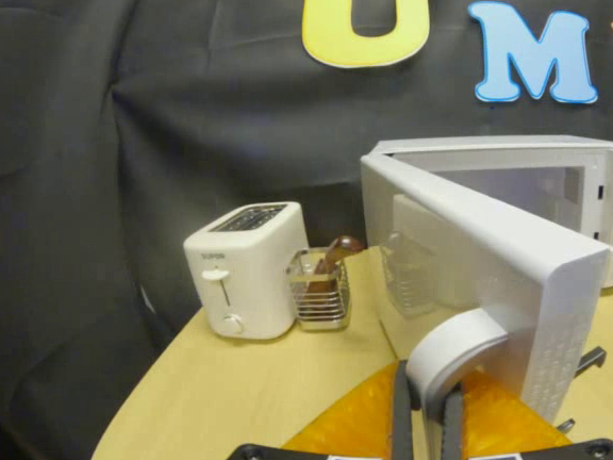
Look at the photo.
Along the viewing direction, how far away is the white toaster located at (246,284)? Round it.
Answer:
46 cm.
From where this photo was taken, how far away is the white microwave located at (592,186)? Round it.
Answer:
34 cm.
Please tell me the depth of the surface at (464,226) as seen from the camera. Round it.
Answer:
13 cm.
camera to the wooden table located at (229,405) distance pls
Round it.
Answer:
36 cm.
How far does the camera sit from the surface at (523,383)? Round it.
Answer:
9 cm.
Could you estimate how far the surface at (238,267) is from the camera? Round it.
Answer:
45 cm.
